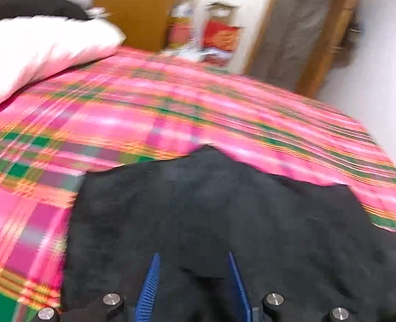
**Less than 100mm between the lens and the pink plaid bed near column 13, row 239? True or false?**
false

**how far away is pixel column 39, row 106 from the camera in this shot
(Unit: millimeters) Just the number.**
411

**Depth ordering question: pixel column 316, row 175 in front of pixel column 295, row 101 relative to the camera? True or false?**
true

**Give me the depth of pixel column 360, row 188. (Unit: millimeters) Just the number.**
502

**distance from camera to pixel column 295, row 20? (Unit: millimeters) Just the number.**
2308

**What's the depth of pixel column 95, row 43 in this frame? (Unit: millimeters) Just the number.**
691

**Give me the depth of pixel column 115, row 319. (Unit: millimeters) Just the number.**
58

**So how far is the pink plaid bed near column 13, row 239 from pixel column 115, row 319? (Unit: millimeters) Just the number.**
226

